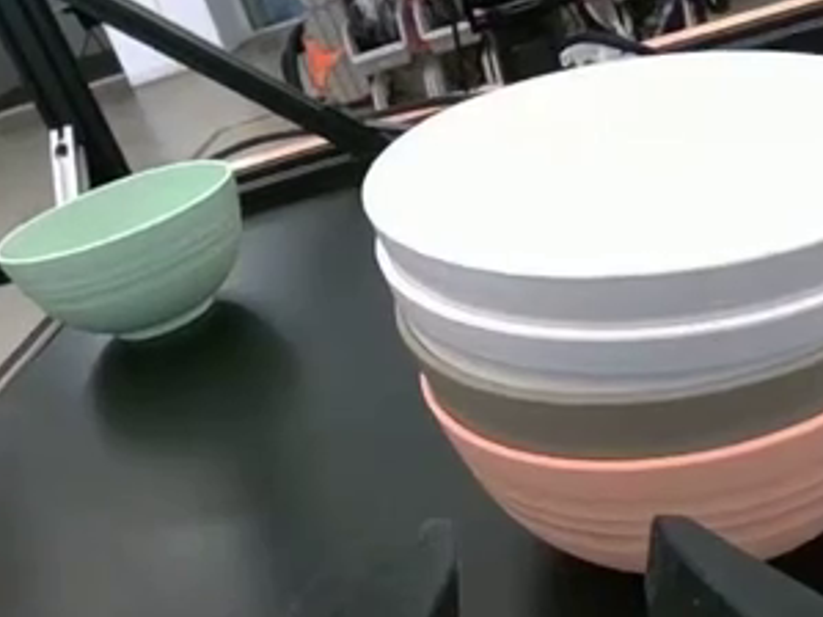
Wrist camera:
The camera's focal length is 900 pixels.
With x increasing rightward, is the step dx from the salmon-orange bowl at (772,488) to the image centre positive?
no
With col = 1 - int(2 * x / width), which index would the salmon-orange bowl at (772,488) get, column 1 or column 0?
column 0
